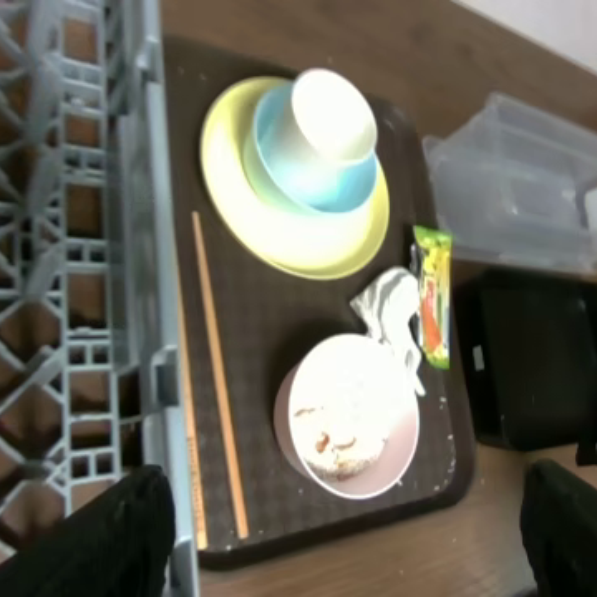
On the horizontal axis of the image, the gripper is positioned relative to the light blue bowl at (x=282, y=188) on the right.
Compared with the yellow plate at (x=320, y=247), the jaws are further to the right in the image.
